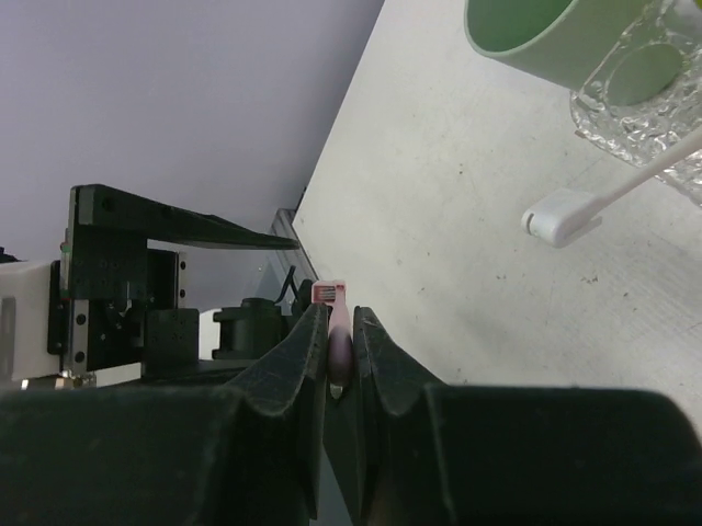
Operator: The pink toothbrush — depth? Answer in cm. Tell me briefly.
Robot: I'd estimate 13.4cm.
